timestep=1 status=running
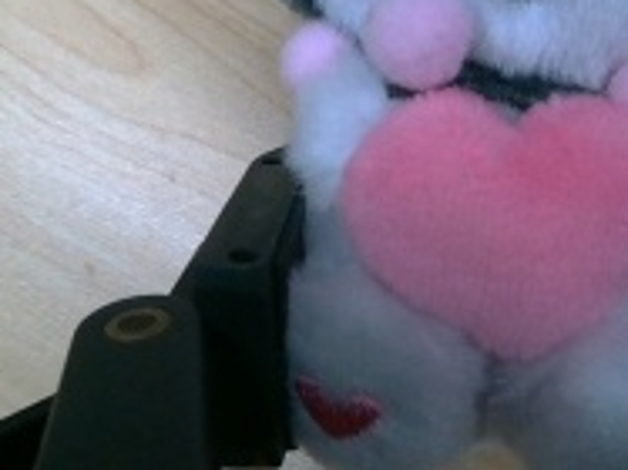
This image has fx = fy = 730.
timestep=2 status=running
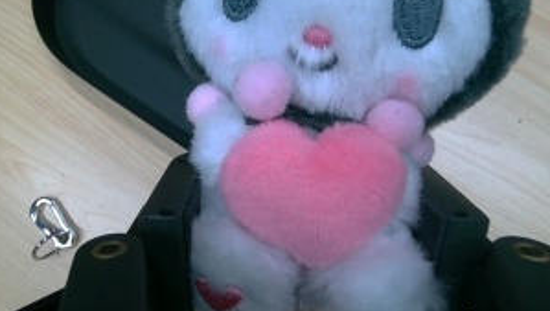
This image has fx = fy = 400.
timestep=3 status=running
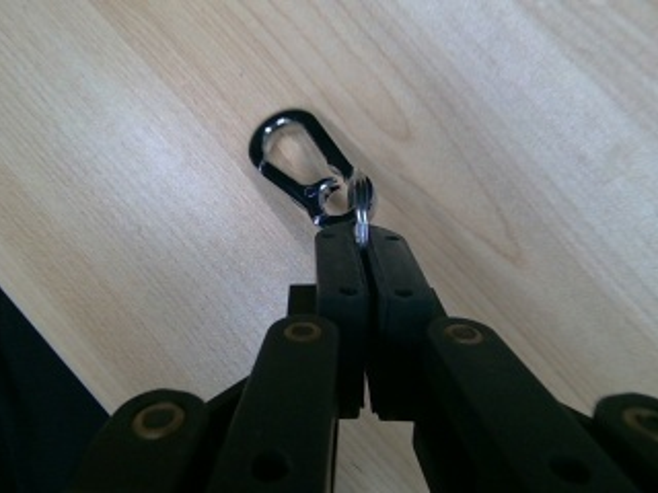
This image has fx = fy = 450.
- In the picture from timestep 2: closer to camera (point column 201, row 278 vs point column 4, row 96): point column 201, row 278
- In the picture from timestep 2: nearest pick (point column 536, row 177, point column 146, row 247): point column 146, row 247
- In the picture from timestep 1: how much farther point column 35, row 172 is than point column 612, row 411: 9 centimetres
